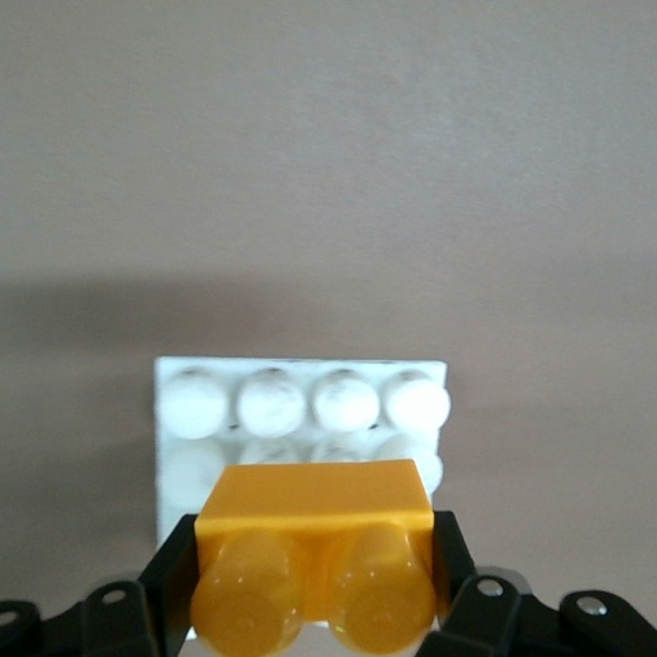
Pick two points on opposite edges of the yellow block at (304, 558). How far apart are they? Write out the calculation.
True size ≈ 5.9 cm
Opposite edges: (200, 562), (429, 555)
Apparent size = √((429 - 200)² + (562 - 555)²) = 229 px
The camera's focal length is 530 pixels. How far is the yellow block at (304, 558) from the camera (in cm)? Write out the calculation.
Distance = focal length × true size / apparent size = 530 × 5.9 / 229 = 13.7 cm
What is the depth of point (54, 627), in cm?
10.8
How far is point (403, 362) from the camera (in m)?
0.244
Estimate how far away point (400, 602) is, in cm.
12.3
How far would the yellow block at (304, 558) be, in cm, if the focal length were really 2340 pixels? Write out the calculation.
Distance = focal length × true size / apparent size = 2340 × 5.9 / 229 = 60.3 cm
